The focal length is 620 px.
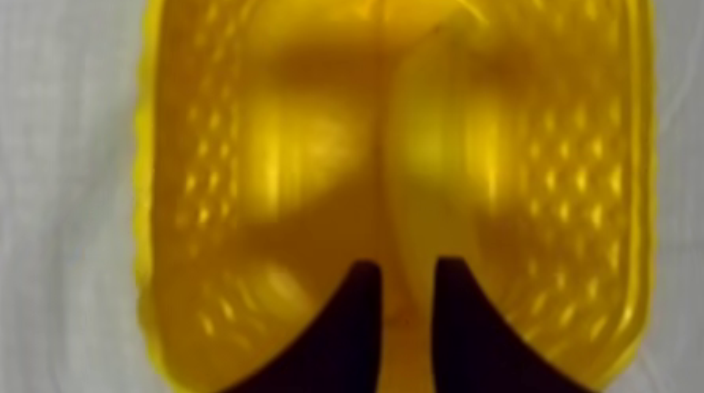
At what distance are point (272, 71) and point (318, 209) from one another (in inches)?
2.75

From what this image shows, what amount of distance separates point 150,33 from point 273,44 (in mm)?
114

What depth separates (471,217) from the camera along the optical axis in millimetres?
297

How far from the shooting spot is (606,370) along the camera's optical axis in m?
0.203

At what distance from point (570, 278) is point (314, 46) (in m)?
0.161

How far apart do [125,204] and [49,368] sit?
10.4 centimetres

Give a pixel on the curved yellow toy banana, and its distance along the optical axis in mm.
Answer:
(428,138), 294 mm

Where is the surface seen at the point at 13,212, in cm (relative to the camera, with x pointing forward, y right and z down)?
(29.4, -18.3, 1.0)

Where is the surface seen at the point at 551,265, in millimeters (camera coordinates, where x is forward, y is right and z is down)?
(259, 87, 31)

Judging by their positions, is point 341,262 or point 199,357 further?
point 341,262

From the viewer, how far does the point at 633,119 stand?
0.210 meters

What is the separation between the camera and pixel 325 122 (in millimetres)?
295

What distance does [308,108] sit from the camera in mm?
295

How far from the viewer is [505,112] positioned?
0.292 meters

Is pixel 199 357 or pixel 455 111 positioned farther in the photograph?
pixel 455 111

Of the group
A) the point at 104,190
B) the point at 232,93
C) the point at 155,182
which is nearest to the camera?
the point at 155,182

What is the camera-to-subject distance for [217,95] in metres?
0.254

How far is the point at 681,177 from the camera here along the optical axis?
11.95 inches
